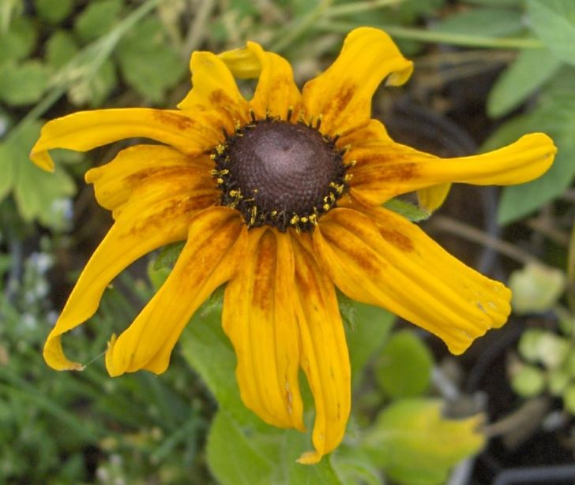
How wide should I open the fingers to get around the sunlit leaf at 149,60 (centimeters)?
approx. 1.9 centimeters
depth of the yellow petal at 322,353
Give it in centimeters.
approx. 18.9 centimeters
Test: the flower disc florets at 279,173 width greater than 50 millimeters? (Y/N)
N
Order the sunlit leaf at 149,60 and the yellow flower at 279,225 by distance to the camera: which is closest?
the yellow flower
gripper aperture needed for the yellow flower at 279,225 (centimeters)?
approx. 7.7 centimeters
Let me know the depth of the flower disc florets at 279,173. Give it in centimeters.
approx. 19.0 centimeters
